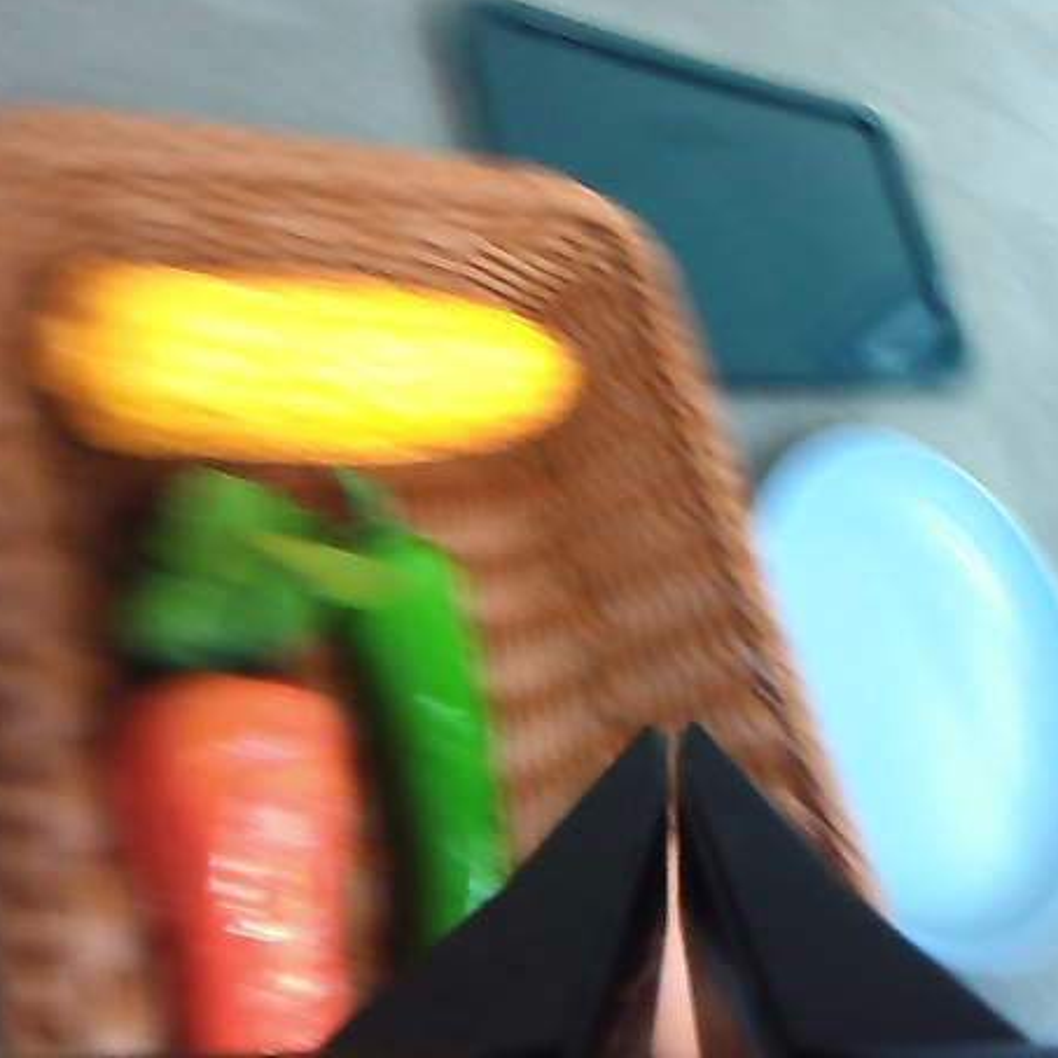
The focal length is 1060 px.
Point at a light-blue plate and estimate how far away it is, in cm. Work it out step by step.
Position in the image: (928, 624)
Edges: (860, 429), (1046, 953)
Size in the image = √((1046 − 860)² + (953 − 429)²) = 556 px
Physical size ≈ 22.5 cm
Distance from the camera = focal length × physical size / size in the image = 1060 × 22.5 / 556 = 42.9 cm
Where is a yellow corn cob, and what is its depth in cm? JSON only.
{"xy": [253, 367], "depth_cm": 24.1}
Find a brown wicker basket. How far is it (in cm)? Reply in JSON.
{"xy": [596, 533], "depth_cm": 32.6}
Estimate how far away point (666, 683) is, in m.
0.313
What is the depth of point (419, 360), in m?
0.272
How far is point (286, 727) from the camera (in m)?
0.224
